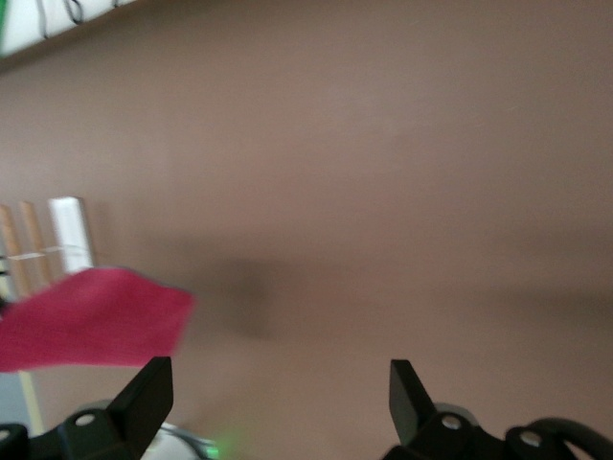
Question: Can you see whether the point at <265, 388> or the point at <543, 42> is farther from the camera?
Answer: The point at <265, 388>.

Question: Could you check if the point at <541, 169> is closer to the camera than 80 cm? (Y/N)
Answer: Y.

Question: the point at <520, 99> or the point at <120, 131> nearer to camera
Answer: The point at <520, 99>.

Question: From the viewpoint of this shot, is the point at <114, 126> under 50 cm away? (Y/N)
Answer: N.

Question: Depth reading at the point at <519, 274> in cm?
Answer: 48 cm.

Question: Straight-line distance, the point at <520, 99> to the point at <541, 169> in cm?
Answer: 9 cm.

